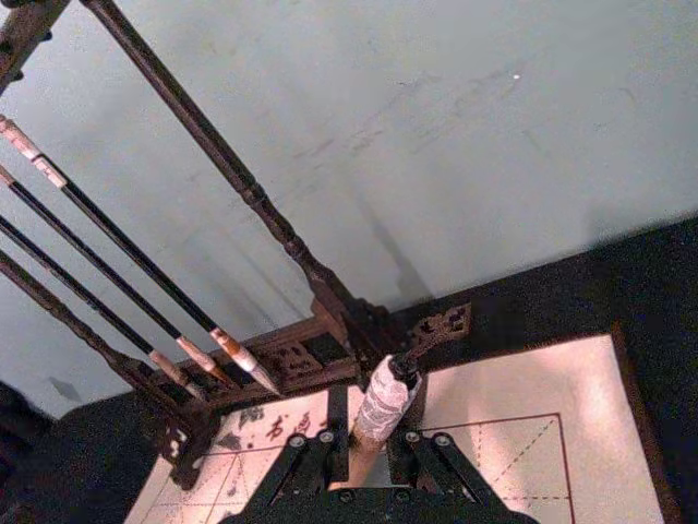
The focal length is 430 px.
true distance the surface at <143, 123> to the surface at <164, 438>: 29.5cm
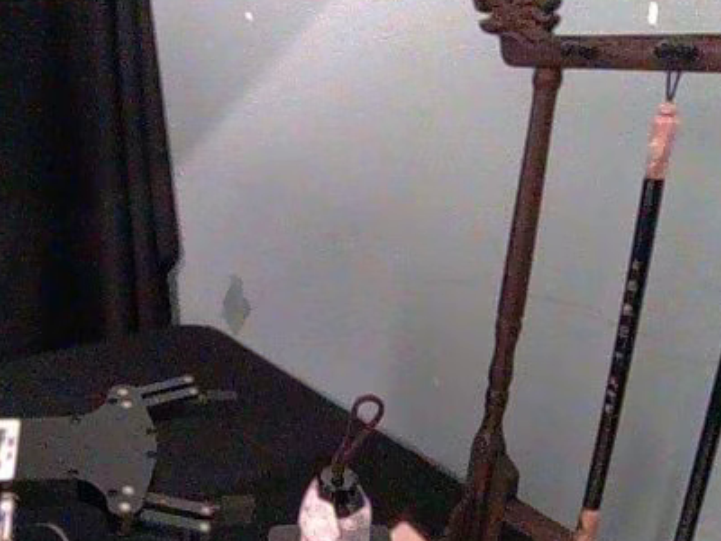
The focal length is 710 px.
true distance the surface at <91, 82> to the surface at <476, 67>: 56.0cm
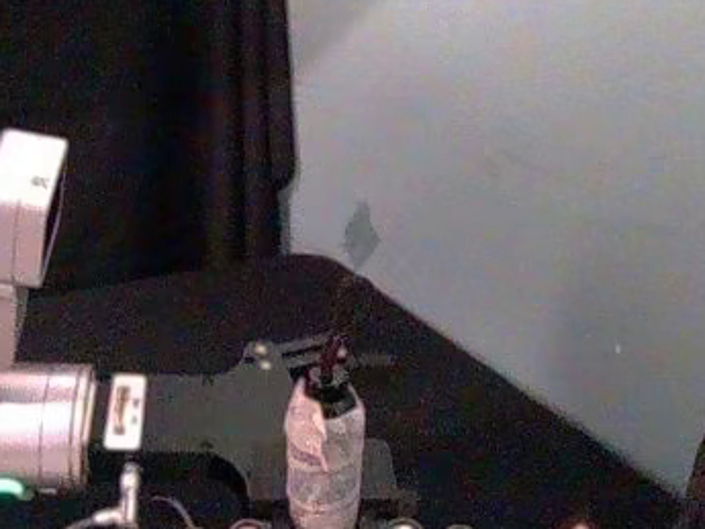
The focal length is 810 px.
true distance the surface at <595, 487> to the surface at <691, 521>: 18.9cm
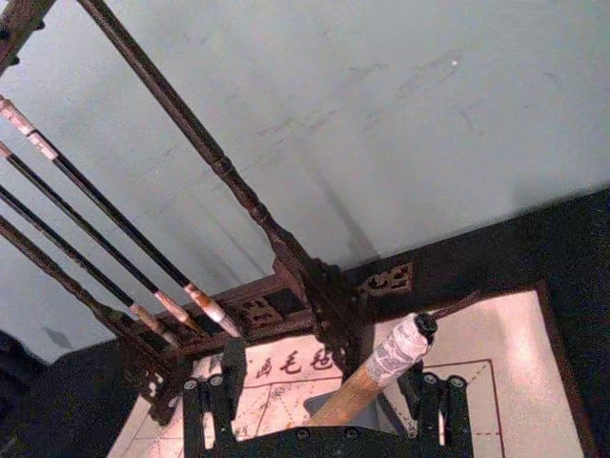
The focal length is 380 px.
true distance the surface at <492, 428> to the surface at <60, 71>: 47.2cm
